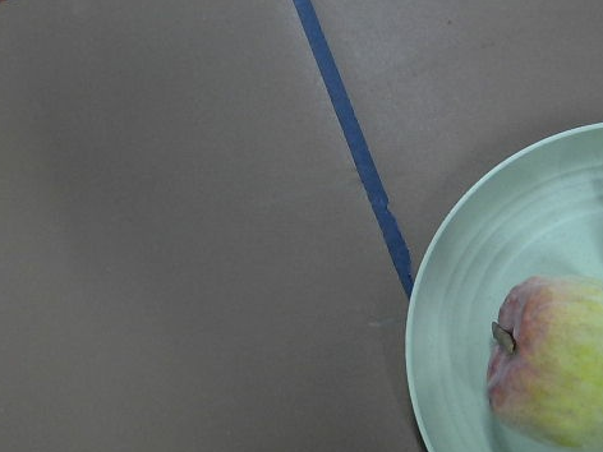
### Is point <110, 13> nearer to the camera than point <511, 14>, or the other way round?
Point <511, 14>

